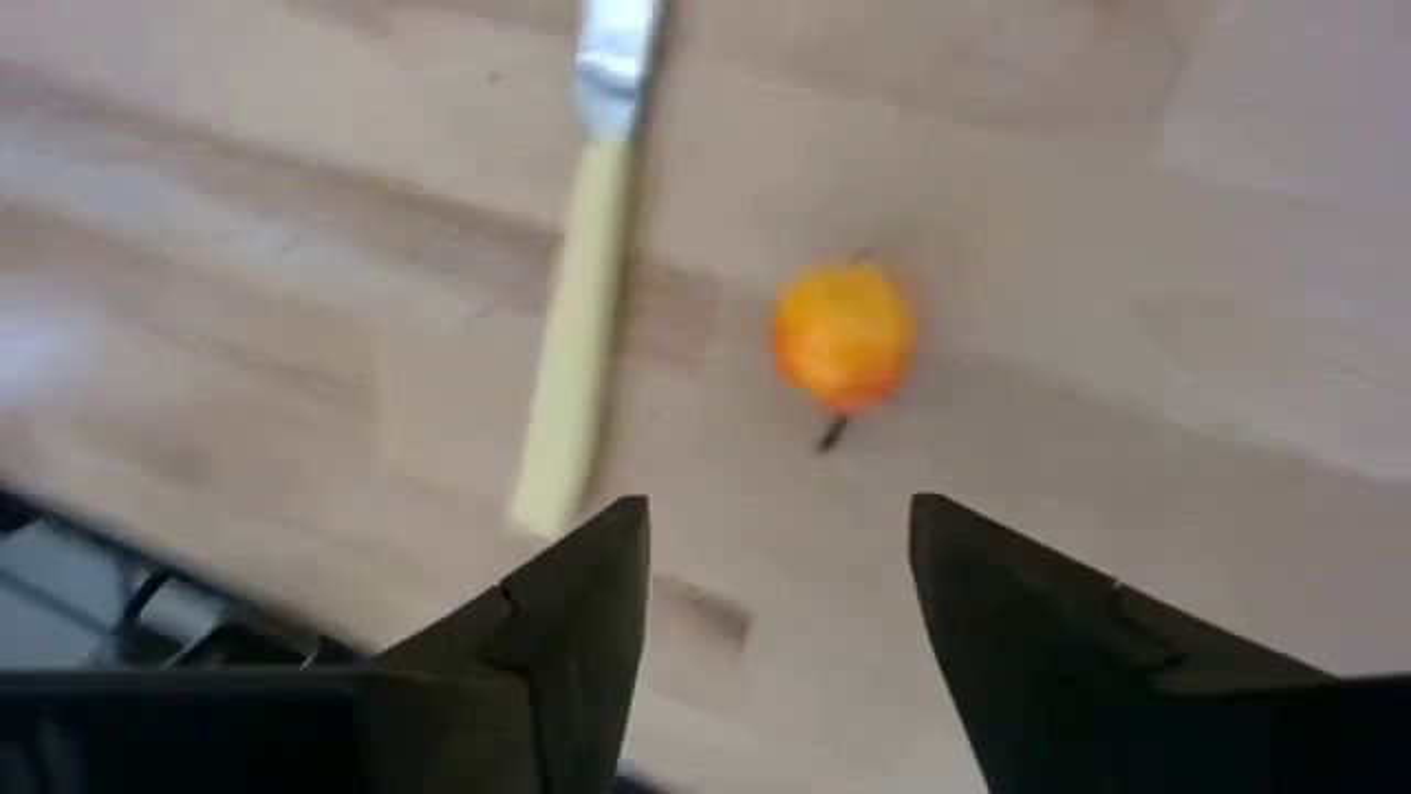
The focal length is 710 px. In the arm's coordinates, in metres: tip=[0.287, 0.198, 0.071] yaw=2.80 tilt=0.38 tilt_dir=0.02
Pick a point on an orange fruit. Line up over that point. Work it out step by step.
Orange fruit: pixel (845, 327)
Where the gripper would land: (838, 389)
Error right in the picture ≈ -0.001 m
Error up in the picture ≈ 0.014 m
Picture right, in the arm's axes = (cos(yaw), sin(yaw)) = (cos(2.80), sin(2.80)) = (-0.942, 0.335)
Picture up, in the arm's axes = (-sin(yaw), cos(yaw)) = (-0.335, -0.942)
Move = error right × picture right + error up × picture up = -0.001 × (-0.942, 0.335) + 0.014 × (-0.335, -0.942) = (-0.004, -0.014) m
Goal = tip + move = (0.287, 0.198) + (-0.004, -0.014) = (0.283, 0.184) m
Length of the move = √((-0.004)² + (-0.014)²) = 0.015 m
Lined up to begin with (within 0.02 m)? 0.015 < 0.02, so yes
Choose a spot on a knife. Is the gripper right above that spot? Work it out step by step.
Knife: pixel (614, 40)
Where the gripper would land: (838, 389)
Error right in the picture ≈ -0.060 m
Error up in the picture ≈ 0.064 m
Picture right, in the arm's axes = (cos(yaw), sin(yaw)) = (cos(2.80), sin(2.80)) = (-0.942, 0.335)
Picture up, in the arm's axes = (-sin(yaw), cos(yaw)) = (-0.335, -0.942)
Move = error right × picture right + error up × picture up = -0.060 × (-0.942, 0.335) + 0.064 × (-0.335, -0.942) = (0.035, -0.080) m
Goal = tip + move = (0.287, 0.198) + (0.035, -0.080) = (0.322, 0.118) m
Length of the move = √(0.035² + (-0.080)²) = 0.087 m
Lined up (within 0.02 m)? 0.087 ≥ 0.02, so no
